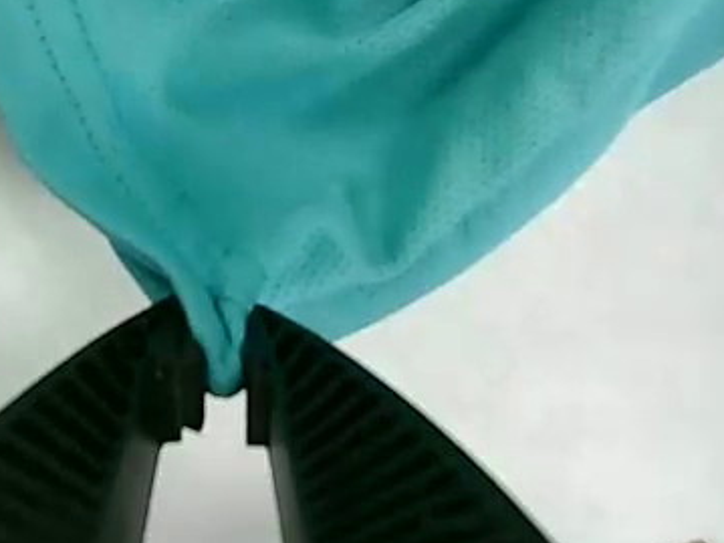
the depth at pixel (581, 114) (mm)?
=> 149 millimetres
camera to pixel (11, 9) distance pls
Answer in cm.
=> 13.4 centimetres
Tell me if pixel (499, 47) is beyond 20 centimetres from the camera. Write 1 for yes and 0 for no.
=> 0
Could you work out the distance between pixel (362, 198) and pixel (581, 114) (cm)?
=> 3.8 centimetres
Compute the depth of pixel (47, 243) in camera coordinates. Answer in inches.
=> 6.4 inches
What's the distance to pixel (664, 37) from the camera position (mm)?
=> 147 millimetres
